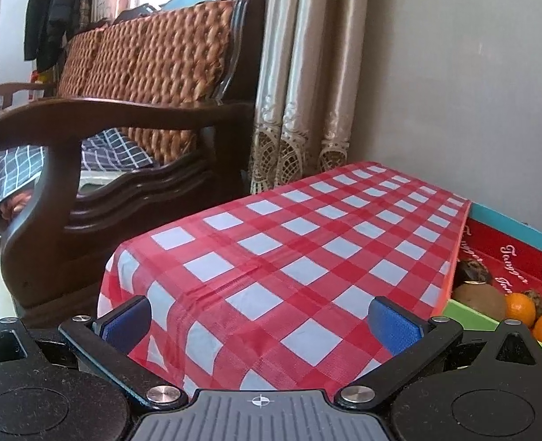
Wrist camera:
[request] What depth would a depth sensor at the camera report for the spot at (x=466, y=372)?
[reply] Around 6.2 centimeters
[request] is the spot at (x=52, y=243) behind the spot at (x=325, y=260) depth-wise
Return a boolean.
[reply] True
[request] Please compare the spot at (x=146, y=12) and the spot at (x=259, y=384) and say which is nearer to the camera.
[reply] The spot at (x=259, y=384)
